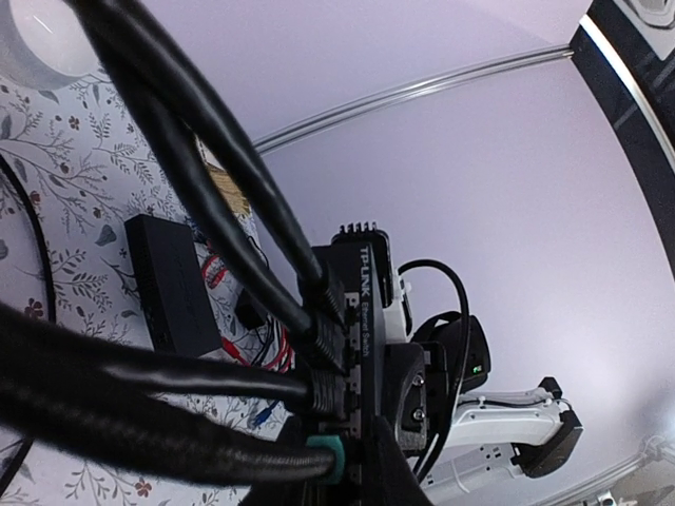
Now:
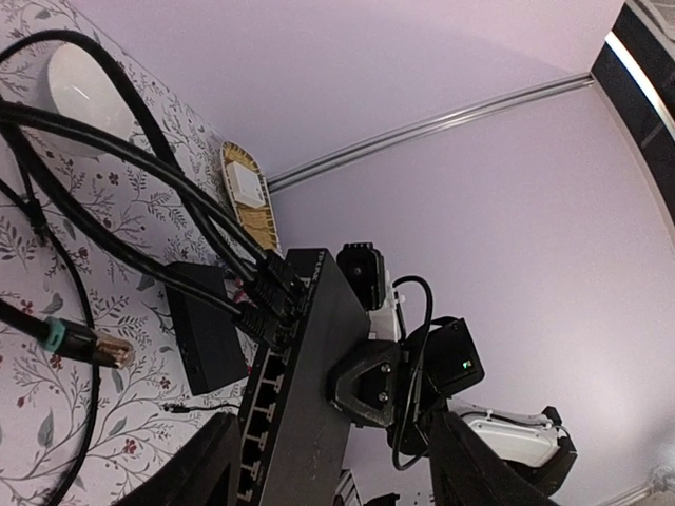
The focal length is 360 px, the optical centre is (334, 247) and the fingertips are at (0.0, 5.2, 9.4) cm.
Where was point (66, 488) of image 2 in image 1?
[10, 477]
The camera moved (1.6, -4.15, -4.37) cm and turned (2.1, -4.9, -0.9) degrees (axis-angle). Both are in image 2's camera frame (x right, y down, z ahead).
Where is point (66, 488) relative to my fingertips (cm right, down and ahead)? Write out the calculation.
In image 1: (10, 477)
Lens distortion: too large to triangulate
Estimated depth ≈ 17.4 cm
Right of the camera ≈ -20.0 cm
Down from the camera ≈ 18.0 cm
Offset = (right, down, depth) − fingertips = (-20.0, 18.0, 17.4) − (0.0, 5.2, 9.4) = (-20.0, 12.8, 8.0) cm
Would the fingertips close on that exact spot? no
